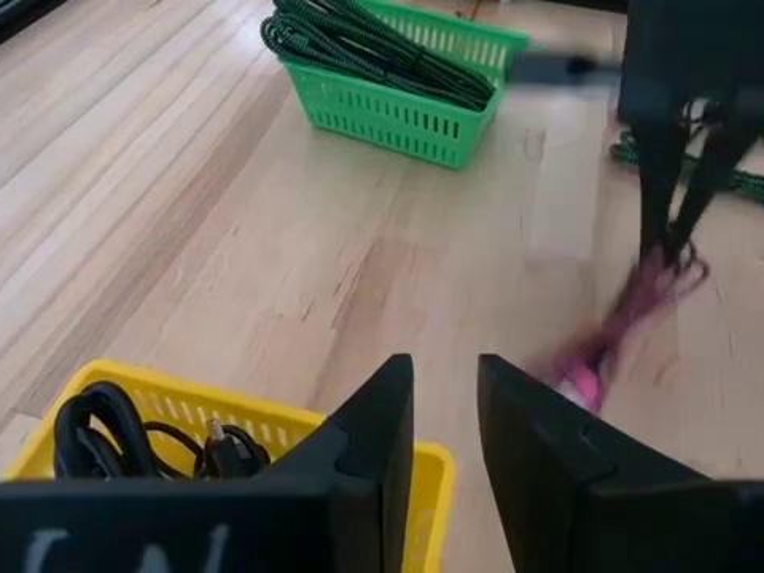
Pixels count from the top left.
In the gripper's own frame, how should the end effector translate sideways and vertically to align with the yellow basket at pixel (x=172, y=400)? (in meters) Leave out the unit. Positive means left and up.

[+0.102, -0.055]

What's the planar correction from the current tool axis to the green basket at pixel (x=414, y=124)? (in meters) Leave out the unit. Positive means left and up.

[+0.003, +0.042]

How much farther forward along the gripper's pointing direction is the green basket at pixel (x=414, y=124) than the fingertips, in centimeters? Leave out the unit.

27.0

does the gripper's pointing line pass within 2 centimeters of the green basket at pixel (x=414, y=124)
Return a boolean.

false

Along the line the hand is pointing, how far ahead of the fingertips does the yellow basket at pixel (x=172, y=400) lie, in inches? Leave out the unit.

3.2

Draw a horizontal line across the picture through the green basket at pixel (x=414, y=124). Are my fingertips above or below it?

below

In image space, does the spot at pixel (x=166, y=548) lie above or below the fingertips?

below

